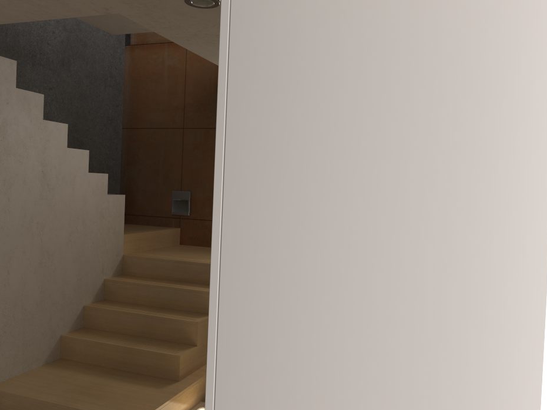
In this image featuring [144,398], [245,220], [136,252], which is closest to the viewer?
[245,220]

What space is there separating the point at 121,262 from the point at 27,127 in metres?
1.55

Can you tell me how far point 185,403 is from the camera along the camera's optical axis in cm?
355

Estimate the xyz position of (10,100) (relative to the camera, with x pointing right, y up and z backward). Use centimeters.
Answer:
(-175, 69, -344)

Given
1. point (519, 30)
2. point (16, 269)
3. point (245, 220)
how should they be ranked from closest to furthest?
1. point (519, 30)
2. point (245, 220)
3. point (16, 269)

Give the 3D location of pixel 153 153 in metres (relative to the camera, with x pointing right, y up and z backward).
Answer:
(-1.32, 0.57, -5.72)

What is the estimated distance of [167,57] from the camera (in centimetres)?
564

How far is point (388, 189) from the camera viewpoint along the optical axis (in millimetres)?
921

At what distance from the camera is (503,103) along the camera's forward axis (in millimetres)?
855

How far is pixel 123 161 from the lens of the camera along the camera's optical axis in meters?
5.86

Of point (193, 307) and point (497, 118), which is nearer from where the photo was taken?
point (497, 118)

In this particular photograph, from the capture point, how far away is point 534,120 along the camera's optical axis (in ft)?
2.76

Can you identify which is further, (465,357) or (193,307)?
(193,307)

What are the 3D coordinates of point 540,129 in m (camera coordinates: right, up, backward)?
(0.43, 0.12, -0.84)

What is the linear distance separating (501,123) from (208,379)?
0.72 metres

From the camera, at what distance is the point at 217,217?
1.04 m

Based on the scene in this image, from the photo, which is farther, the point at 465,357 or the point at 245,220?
the point at 245,220

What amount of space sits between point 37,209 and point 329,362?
10.8 feet

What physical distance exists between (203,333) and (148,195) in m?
2.26

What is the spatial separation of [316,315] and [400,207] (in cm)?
25

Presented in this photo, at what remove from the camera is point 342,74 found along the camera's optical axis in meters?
0.94

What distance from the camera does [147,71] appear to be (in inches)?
226

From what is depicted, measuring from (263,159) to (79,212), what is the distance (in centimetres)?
348
